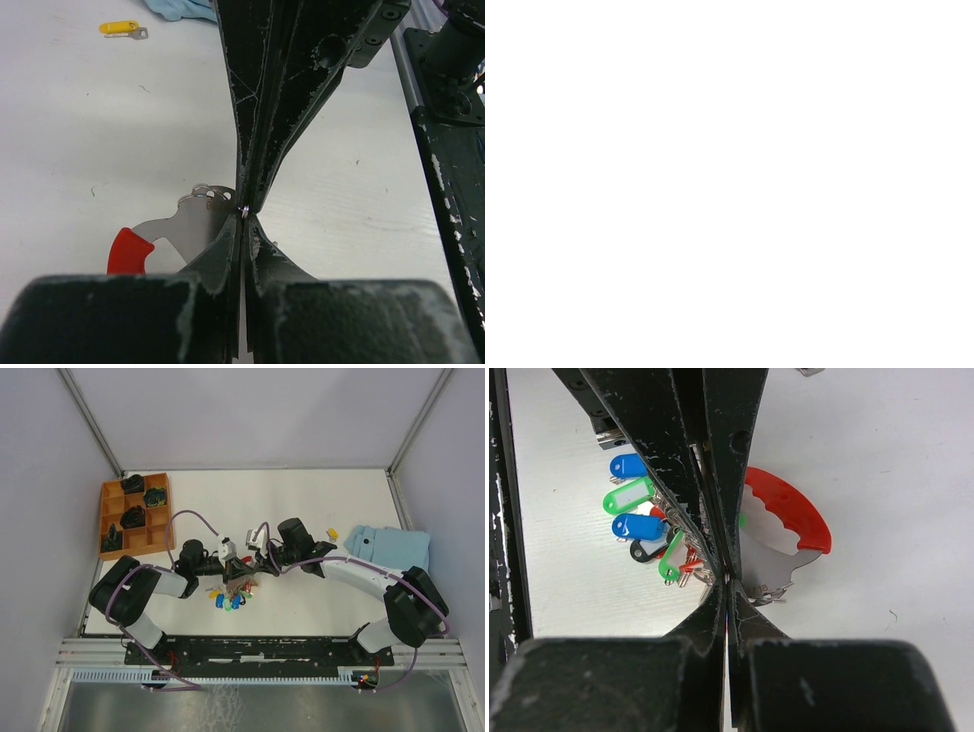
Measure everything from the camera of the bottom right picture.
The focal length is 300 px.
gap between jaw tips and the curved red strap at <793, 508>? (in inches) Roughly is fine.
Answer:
roughly 3 in
